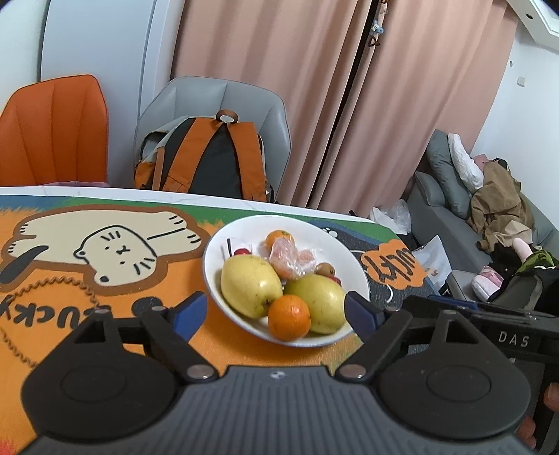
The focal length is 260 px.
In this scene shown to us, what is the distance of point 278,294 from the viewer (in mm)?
246

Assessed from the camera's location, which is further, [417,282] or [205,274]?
[417,282]

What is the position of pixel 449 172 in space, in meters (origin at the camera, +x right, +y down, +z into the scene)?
(1.334, -0.470, 1.642)

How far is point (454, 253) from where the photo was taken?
1.40 m

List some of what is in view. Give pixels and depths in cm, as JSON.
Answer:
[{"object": "table", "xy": [105, 280], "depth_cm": 25.7}, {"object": "white plate", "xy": [349, 259], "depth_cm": 34.8}]

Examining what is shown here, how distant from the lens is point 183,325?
0.11 m

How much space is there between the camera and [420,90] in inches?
53.53

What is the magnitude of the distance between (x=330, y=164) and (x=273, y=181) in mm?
982

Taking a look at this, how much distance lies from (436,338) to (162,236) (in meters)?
0.35

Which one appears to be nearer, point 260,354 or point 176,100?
point 260,354

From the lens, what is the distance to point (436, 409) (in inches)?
1.56

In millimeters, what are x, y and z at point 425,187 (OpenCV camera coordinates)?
(1139, -350, 1723)

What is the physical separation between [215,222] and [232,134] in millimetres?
365

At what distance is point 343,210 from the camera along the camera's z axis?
1.93 meters

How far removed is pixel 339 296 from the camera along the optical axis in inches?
9.81

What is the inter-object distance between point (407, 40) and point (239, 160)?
1.41m

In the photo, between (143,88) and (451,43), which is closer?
(143,88)

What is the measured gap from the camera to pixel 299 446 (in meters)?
0.04
